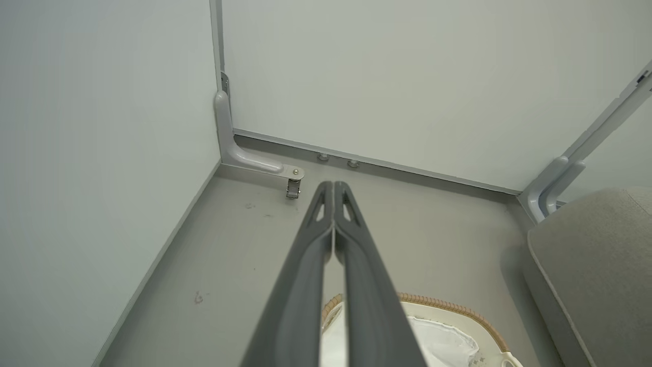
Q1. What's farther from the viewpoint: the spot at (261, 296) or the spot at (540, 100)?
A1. The spot at (540, 100)

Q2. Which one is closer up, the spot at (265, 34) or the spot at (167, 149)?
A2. The spot at (167, 149)

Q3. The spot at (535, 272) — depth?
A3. About 0.542m

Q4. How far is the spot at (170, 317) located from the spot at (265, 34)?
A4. About 0.585m

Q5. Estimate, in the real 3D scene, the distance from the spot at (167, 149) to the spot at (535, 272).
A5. About 0.780m

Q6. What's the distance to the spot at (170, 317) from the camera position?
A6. About 0.423m

